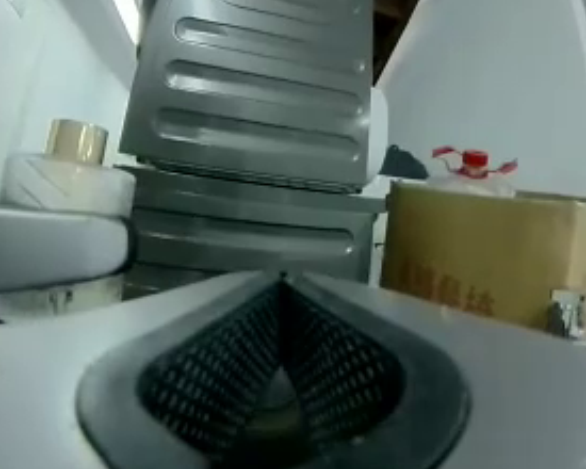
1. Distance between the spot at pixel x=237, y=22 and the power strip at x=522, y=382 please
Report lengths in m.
No power strip in view.
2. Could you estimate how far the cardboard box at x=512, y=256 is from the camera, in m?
0.5
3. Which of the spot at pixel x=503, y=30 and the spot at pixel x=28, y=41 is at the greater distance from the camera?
spot at pixel x=28, y=41
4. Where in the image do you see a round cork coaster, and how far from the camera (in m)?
Can't see any round cork coaster.
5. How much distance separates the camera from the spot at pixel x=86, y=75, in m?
2.7
